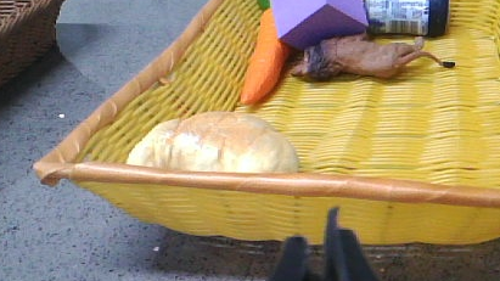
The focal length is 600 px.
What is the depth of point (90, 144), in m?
0.34
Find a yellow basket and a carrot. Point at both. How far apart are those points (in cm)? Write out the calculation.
Yellow basket: at (499, 145), depth ≈ 41.2 cm
Carrot: at (269, 57), depth ≈ 50.6 cm
Difference across the image ≈ 17.8 cm
Depth difference = 50.6 - 41.2 = 9.4 cm
Distance = sqrt(difference across the image^2 + depth difference^2) = sqrt(17.8^2 + 9.4^2) = 20.1 cm
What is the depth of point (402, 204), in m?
0.28
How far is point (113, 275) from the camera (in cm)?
34.8
